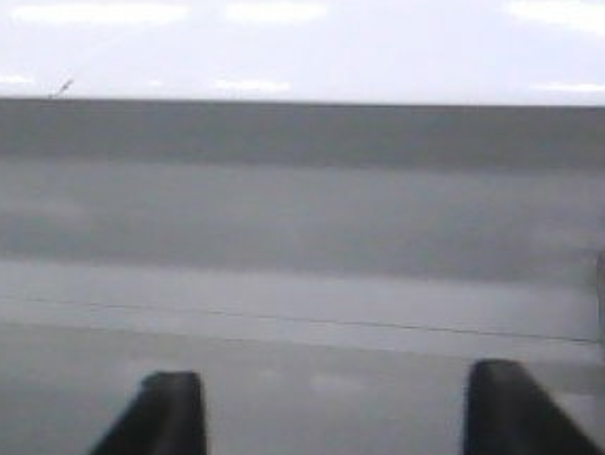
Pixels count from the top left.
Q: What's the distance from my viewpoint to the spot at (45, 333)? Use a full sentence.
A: The depth of the spot at (45, 333) is 0.746 m.
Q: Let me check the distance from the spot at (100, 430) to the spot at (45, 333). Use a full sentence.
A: The distance separating the spot at (100, 430) and the spot at (45, 333) is roughly 0.143 m.
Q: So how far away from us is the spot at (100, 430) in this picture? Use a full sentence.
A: The distance between the camera and the spot at (100, 430) comes out to 0.626 m.
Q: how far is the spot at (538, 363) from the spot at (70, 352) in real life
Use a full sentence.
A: The segment joining the spot at (70, 352) and the spot at (538, 363) has a length of 0.311 m.
